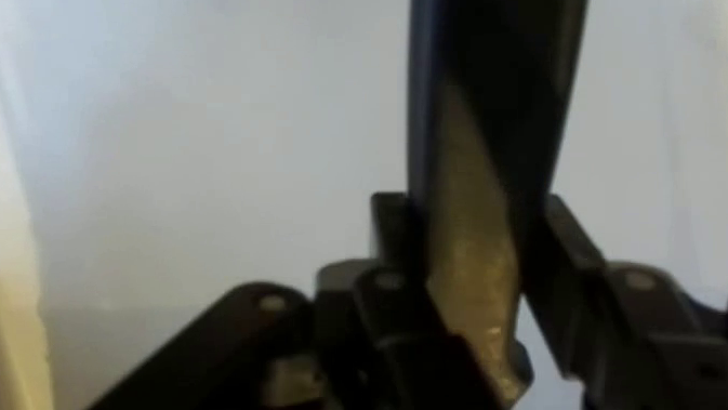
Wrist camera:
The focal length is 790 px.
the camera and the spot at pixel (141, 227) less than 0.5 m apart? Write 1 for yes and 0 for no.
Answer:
0
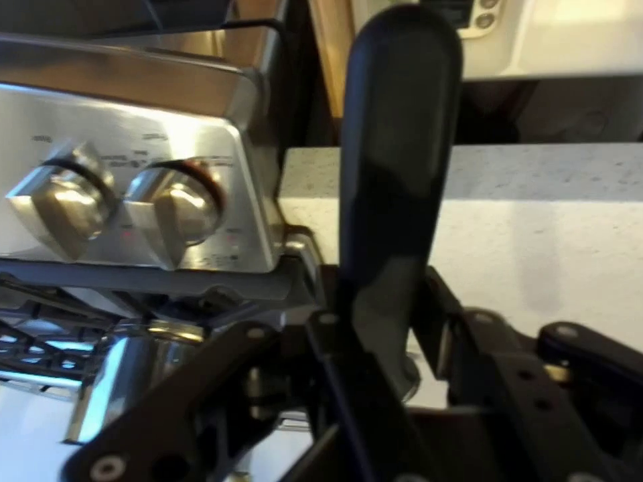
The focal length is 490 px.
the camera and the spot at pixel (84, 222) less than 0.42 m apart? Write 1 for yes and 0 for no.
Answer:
1
